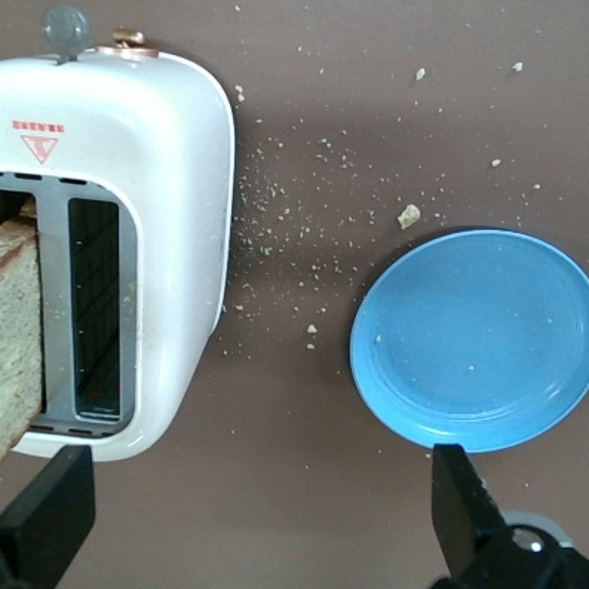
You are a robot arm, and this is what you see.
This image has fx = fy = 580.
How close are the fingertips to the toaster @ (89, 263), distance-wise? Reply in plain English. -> I'd put it at 184 mm.
